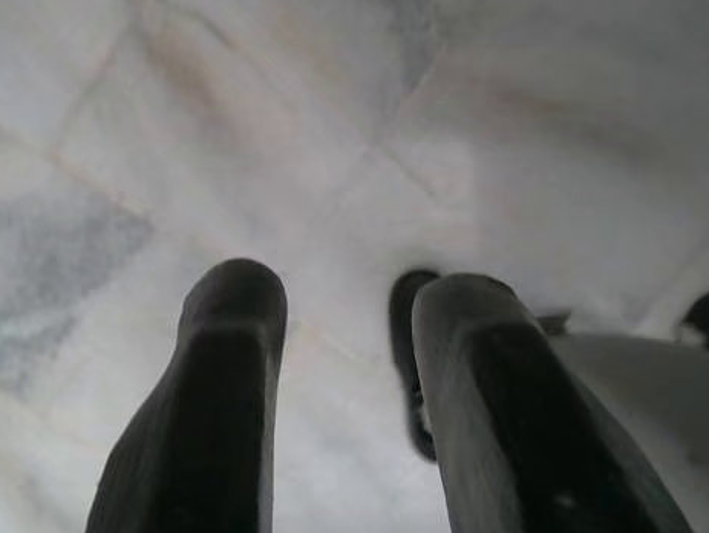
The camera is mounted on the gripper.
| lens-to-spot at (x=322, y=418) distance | 65cm |
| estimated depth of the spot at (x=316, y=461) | 65cm |
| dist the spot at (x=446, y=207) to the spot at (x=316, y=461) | 29cm |
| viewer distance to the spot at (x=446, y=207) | 63cm |
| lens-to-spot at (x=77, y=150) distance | 62cm |
